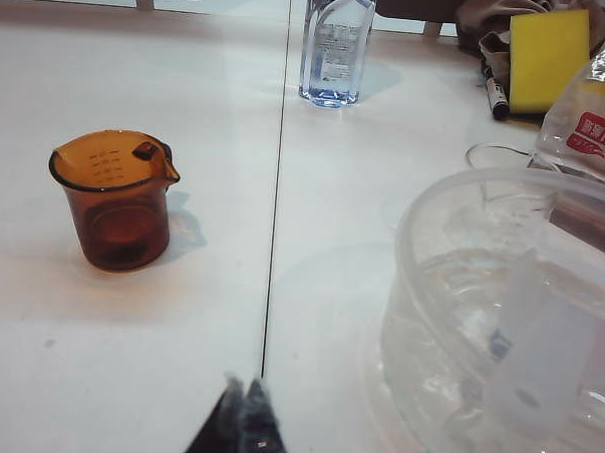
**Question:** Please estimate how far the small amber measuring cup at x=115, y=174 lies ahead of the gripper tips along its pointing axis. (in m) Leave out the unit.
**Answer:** 0.178

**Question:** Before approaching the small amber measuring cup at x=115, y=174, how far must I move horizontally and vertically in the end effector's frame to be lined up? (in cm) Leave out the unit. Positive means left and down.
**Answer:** [9.8, 4.2]

